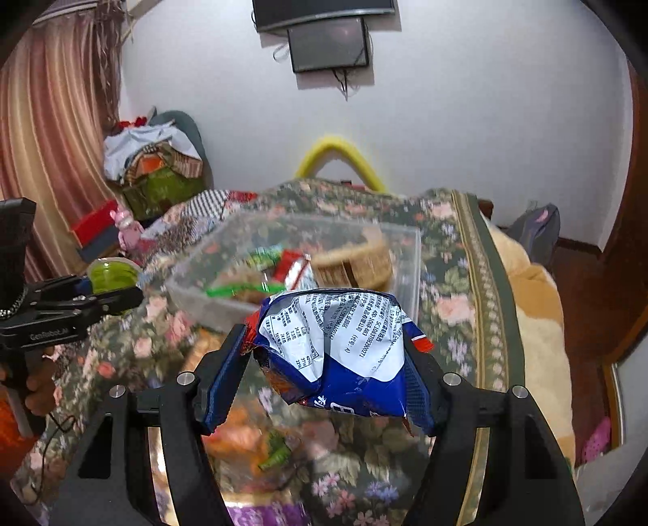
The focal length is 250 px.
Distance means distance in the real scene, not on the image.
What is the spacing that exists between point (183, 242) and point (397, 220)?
813mm

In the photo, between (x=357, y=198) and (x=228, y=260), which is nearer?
(x=228, y=260)

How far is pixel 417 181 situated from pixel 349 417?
1369mm

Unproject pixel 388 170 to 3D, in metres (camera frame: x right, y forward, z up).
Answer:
(0.400, 1.290, 0.551)

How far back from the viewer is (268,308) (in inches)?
4.50

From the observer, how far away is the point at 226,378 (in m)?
0.076

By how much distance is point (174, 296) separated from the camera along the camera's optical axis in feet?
0.818

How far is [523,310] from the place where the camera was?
0.236 meters

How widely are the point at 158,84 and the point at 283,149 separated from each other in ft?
3.855

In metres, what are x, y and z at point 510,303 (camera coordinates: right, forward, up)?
(0.245, 0.246, -0.044)

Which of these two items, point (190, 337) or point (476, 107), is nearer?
point (190, 337)

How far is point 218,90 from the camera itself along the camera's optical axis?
1.179 metres

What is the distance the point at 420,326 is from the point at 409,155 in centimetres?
122.2

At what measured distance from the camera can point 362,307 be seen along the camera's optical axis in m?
0.106

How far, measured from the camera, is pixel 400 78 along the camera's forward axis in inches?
36.76

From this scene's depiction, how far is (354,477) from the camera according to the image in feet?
0.474

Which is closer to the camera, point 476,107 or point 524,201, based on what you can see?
point 476,107
